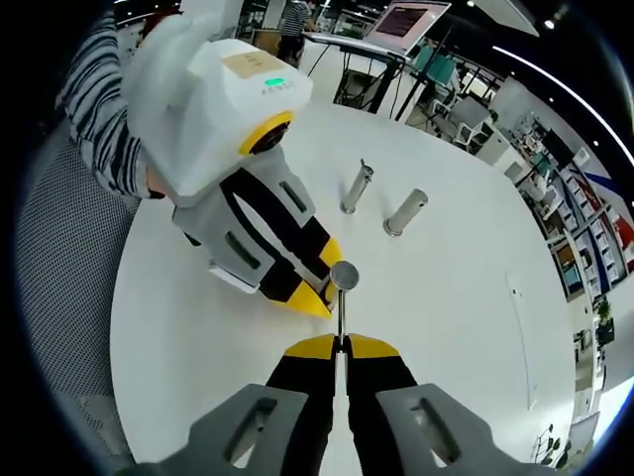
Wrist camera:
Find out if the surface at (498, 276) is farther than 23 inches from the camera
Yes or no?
No

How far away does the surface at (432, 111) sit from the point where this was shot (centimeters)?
~202.9 centimeters

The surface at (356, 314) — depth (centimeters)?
~18.5 centimeters

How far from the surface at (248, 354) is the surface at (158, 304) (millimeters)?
~93 millimeters

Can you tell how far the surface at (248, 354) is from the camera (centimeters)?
~14.1 centimeters

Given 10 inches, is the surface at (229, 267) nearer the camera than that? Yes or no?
Yes

